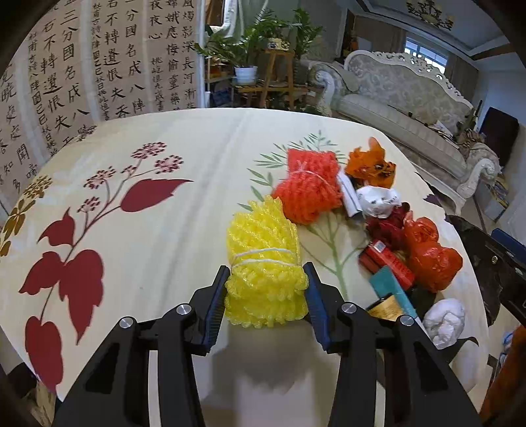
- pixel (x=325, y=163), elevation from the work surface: 5.1 cm
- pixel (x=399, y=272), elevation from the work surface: 2.1 cm
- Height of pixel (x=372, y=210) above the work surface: 2.4 cm
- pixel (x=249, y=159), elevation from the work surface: 0.0 cm
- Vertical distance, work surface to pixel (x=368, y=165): 4.0 cm
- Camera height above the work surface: 13.5 cm
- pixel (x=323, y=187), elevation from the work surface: 3.9 cm
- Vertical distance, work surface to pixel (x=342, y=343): 6.3 cm
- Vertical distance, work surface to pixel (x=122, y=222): 0.0 cm
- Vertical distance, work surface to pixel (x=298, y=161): 4.8 cm
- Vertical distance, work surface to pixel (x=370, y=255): 1.7 cm
